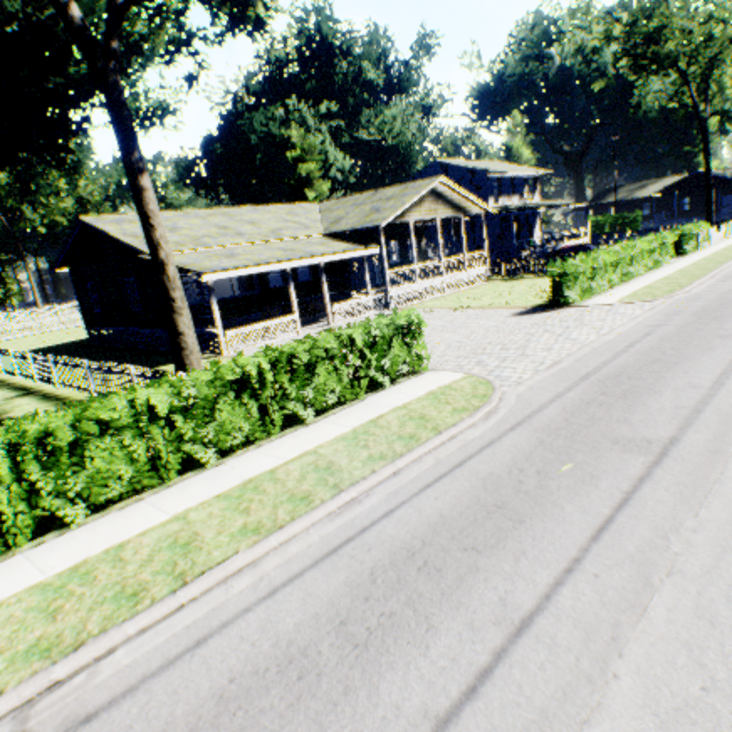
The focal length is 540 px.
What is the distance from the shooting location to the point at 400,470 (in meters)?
9.13

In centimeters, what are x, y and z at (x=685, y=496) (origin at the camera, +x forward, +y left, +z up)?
(694, -427, -173)

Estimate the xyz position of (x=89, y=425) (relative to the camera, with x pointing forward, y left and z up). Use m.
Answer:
(8.73, 4.35, -0.94)

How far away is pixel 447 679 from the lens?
4.72m

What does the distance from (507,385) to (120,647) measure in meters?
9.54

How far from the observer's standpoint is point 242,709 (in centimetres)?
479

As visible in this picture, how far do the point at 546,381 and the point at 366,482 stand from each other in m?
6.05

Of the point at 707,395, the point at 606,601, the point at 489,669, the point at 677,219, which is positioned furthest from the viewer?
the point at 677,219

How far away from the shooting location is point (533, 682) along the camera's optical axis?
454 cm

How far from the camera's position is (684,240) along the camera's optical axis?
113 feet

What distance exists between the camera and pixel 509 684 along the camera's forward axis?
15.0 feet

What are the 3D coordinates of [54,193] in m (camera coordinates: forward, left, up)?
(76.40, 42.70, 23.73)

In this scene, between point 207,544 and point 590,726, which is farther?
point 207,544

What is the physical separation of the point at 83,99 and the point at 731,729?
5888 centimetres

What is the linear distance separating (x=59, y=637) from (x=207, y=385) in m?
5.11

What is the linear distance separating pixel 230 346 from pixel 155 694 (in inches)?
797

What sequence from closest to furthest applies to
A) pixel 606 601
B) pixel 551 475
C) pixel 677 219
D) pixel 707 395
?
pixel 606 601 < pixel 551 475 < pixel 707 395 < pixel 677 219

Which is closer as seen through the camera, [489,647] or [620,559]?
[489,647]

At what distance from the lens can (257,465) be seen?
10020mm

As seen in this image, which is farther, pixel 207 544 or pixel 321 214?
pixel 321 214

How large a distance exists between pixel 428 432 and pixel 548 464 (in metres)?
2.54

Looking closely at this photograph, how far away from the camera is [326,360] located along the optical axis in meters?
12.4

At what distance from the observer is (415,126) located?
56.3 m
